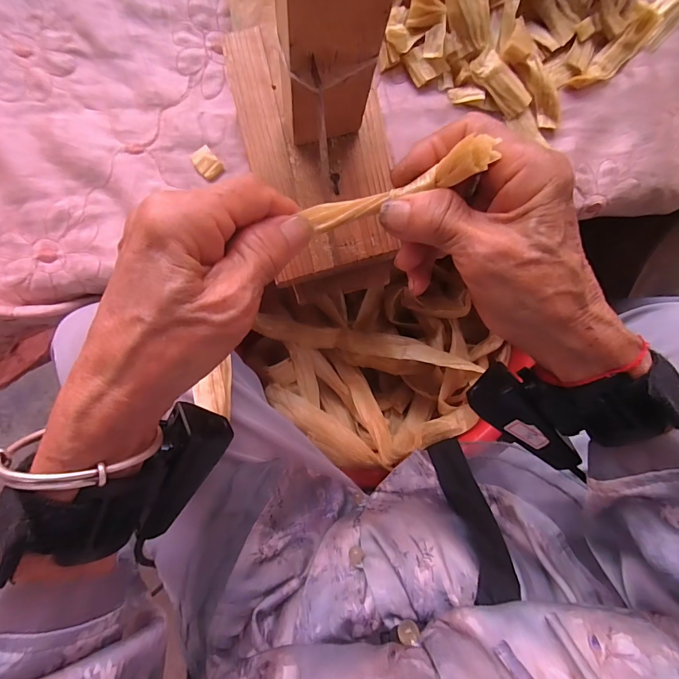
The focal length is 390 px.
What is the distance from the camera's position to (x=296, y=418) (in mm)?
355

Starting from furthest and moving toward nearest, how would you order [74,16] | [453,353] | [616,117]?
[453,353] > [616,117] > [74,16]

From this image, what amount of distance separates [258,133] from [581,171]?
0.781ft

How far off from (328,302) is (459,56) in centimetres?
22.9

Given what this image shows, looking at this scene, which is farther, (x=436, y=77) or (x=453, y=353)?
(x=453, y=353)

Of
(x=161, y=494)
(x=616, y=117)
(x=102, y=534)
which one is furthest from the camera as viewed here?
(x=616, y=117)

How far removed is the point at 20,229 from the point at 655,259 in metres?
0.57

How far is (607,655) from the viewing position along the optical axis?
6.38 inches

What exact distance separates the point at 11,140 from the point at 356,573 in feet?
1.19

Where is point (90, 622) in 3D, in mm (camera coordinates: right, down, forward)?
(-106, 120, 166)

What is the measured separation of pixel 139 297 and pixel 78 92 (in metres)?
0.23

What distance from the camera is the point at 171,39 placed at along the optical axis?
27.6cm

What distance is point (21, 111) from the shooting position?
0.858 ft

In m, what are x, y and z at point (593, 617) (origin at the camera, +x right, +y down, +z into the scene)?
(0.113, 0.123, 0.173)

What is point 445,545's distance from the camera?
25.6 cm

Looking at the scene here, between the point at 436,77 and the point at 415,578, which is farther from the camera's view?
the point at 436,77

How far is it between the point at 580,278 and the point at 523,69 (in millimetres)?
207

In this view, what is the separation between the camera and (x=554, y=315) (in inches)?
6.60

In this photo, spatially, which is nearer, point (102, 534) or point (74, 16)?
point (102, 534)

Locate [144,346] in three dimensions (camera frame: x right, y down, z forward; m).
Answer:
(-0.068, 0.002, 0.136)

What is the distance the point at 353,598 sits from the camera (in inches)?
9.48

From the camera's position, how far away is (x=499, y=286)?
0.17 m

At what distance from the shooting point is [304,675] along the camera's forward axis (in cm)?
16.8
